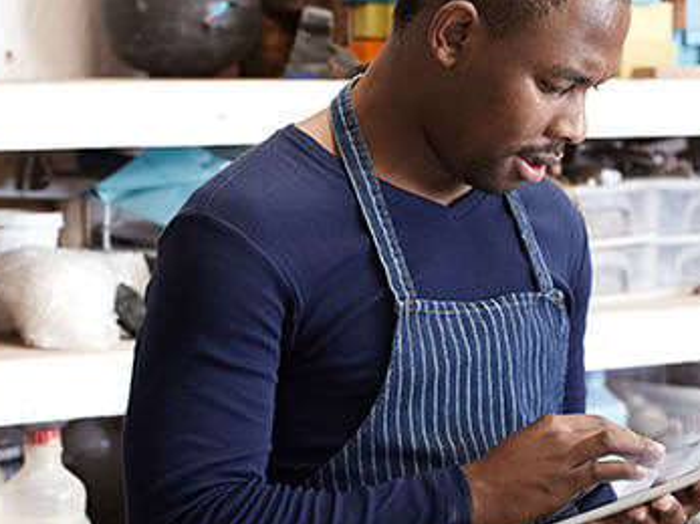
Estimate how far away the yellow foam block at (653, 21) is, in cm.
321.5
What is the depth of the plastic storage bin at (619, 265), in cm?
330.1
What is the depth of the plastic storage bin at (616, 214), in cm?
327.9
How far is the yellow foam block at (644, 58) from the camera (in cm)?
321.9
